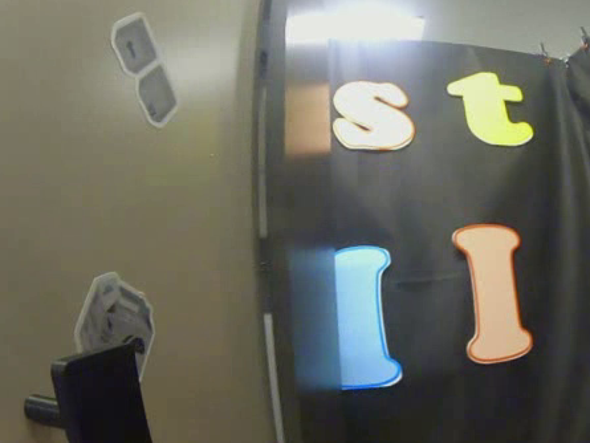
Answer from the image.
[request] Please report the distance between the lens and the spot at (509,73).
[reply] Looks like 1.031 meters.
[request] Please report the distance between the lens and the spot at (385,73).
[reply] Looks like 1.021 meters.
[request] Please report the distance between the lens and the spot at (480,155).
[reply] Looks like 0.906 meters.
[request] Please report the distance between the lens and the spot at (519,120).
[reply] Looks like 0.955 meters.
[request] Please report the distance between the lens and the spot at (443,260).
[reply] Looks like 0.798 meters.
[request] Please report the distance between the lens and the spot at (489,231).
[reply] Looks like 0.814 meters.
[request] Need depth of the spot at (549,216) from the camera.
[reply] Depth: 0.838 meters.
